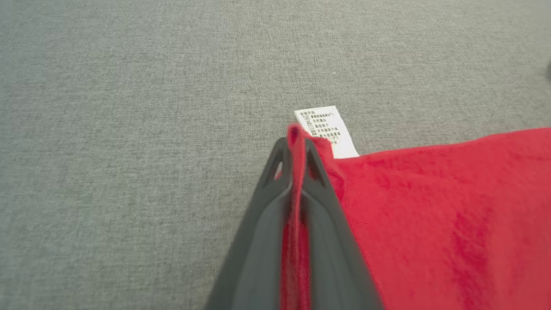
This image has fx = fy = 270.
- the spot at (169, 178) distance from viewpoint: 12.5 centimetres
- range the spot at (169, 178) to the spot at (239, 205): 3.6 centimetres
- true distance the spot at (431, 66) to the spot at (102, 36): 22.4 centimetres
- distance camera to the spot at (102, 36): 17.3 centimetres
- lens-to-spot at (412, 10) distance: 21.0 centimetres
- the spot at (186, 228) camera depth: 11.5 centimetres
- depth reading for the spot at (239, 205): 12.1 centimetres
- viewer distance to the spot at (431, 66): 17.1 centimetres
